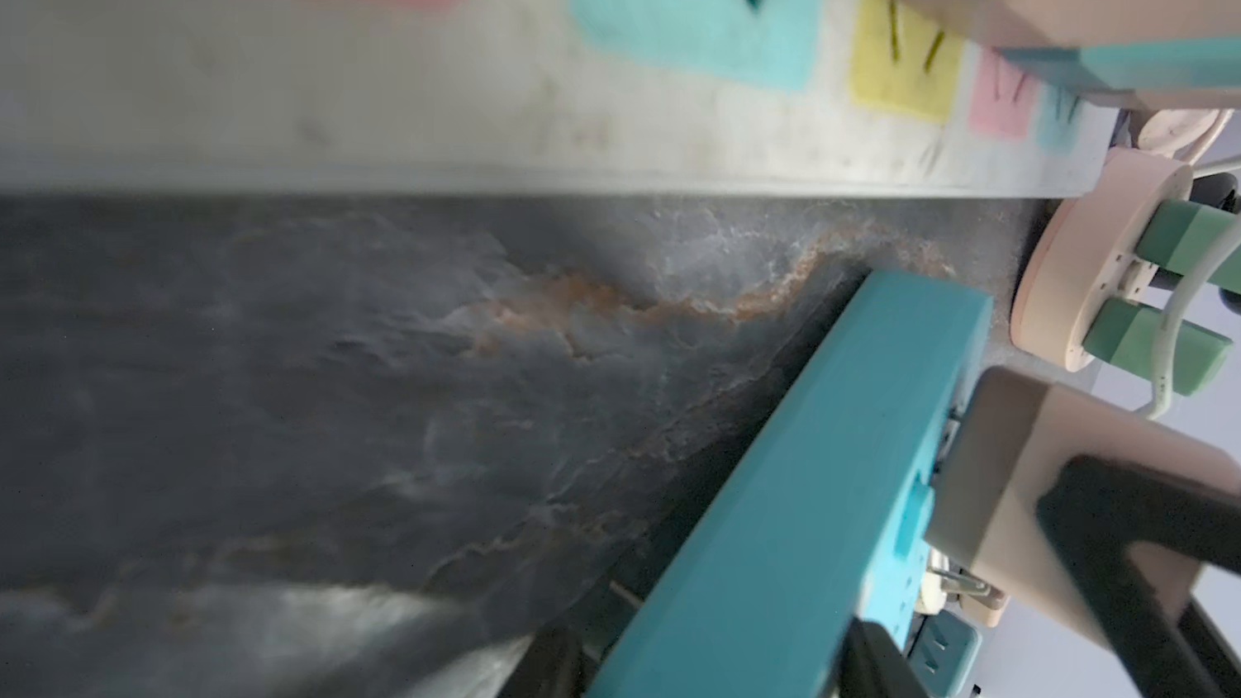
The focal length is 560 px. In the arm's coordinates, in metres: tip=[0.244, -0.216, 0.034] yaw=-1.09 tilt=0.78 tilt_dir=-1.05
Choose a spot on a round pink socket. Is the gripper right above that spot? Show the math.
Round pink socket: at (1097, 263)
Spot straight below the gripper: (603, 567)
Gap right in the picture ≈ 0.231 m
Gap up in the picture ≈ 0.013 m
Picture right, in the arm's axes = (cos(yaw), sin(yaw)) = (cos(-1.09), sin(-1.09)) = (0.462, -0.887)
Picture up, in the arm's axes = (-sin(yaw), cos(yaw)) = (0.887, 0.462)
Move = gap right × picture right + gap up × picture up = 0.231 × (0.462, -0.887) + 0.013 × (0.887, 0.462) = (0.118, -0.199) m
Goal = tip + move = (0.244, -0.216) + (0.118, -0.199) = (0.362, -0.415) m
Distance to move = √(0.118² + (-0.199)²) = 0.231 m
Lined up (within 0.02 m)? 0.231 ≥ 0.02, so no
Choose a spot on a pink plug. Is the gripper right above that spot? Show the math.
Pink plug: at (1027, 470)
Spot straight below the gripper: (603, 567)
Gap right in the picture ≈ 0.062 m
Gap up in the picture ≈ 0.018 m
Picture right, in the arm's axes = (cos(yaw), sin(yaw)) = (cos(-1.09), sin(-1.09)) = (0.462, -0.887)
Picture up, in the arm's axes = (-sin(yaw), cos(yaw)) = (0.887, 0.462)
Move = gap right × picture right + gap up × picture up = 0.062 × (0.462, -0.887) + 0.018 × (0.887, 0.462) = (0.045, -0.047) m
Goal = tip + move = (0.244, -0.216) + (0.045, -0.047) = (0.289, -0.263) m
Distance to move = √(0.045² + (-0.047)²) = 0.065 m
Lined up (within 0.02 m)? 0.065 ≥ 0.02, so no
